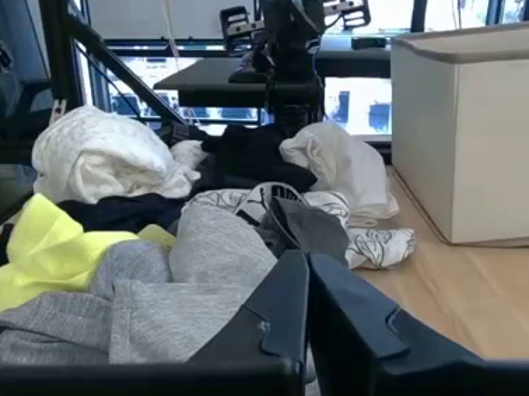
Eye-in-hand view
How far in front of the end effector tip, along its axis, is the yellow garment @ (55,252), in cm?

13.5

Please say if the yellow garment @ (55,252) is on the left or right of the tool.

left

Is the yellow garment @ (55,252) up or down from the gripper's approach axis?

down

